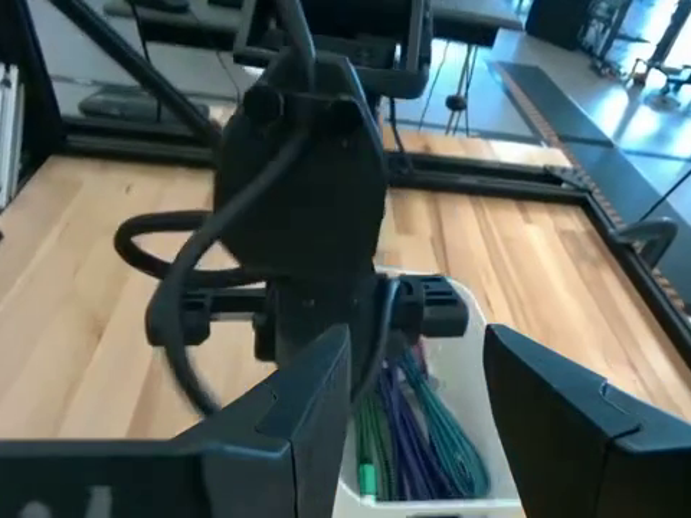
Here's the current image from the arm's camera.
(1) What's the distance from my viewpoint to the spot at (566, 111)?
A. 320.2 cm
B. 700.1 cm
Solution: A.
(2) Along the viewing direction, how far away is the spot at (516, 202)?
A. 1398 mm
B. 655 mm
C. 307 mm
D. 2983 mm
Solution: B.
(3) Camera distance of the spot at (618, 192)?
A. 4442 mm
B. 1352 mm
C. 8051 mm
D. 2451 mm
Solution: D.
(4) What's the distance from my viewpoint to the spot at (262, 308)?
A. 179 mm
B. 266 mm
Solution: B.
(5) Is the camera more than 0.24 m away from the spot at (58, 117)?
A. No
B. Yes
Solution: B.
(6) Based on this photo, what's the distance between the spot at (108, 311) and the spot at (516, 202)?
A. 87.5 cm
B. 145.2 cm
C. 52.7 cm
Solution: C.
